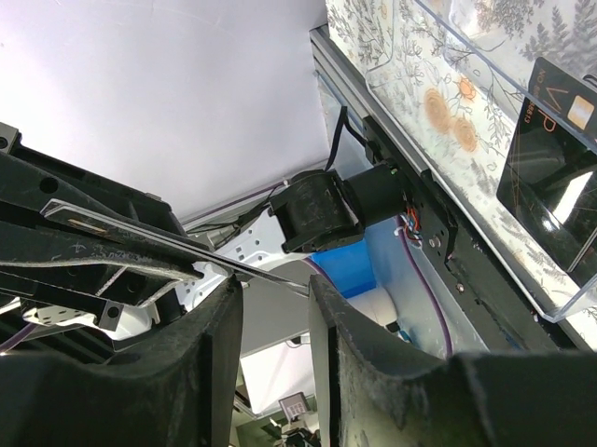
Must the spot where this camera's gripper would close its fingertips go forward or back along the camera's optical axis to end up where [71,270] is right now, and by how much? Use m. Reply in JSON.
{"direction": "forward", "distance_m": 0.045}

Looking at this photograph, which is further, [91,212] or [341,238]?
[341,238]

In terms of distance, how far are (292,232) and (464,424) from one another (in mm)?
415

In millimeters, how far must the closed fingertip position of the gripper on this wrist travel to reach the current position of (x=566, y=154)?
126

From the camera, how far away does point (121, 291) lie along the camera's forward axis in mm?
207

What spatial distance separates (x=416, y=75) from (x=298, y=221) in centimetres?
18.3

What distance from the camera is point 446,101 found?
0.33 metres

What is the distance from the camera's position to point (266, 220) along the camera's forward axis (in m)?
0.46

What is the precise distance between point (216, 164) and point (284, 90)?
0.19 meters

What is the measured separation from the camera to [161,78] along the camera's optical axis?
0.60 meters

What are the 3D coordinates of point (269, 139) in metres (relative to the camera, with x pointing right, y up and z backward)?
(-0.056, 0.159, -0.763)

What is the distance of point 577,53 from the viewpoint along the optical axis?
0.20 m

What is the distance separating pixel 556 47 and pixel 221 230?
711mm

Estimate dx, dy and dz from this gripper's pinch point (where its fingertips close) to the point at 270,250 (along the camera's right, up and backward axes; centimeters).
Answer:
(-2.4, -1.0, -31.3)

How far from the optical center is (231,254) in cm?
49.2

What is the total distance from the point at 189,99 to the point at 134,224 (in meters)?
0.54

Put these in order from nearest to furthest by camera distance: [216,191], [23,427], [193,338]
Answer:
1. [23,427]
2. [193,338]
3. [216,191]

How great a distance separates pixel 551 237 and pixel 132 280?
0.683 ft

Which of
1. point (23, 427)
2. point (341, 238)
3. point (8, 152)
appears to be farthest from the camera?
point (341, 238)

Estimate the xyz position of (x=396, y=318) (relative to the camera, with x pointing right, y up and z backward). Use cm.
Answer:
(19.8, -19.2, -82.5)

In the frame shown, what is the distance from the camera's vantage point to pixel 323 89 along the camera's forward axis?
67.9cm

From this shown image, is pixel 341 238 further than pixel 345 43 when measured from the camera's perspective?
No

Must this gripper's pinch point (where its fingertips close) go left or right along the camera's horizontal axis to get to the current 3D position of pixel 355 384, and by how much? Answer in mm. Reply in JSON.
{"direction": "right", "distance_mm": 17}

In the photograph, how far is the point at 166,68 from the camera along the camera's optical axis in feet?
1.95

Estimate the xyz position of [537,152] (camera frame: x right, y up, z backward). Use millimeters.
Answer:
(105, 31, -182)

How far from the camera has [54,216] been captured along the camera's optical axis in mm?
168
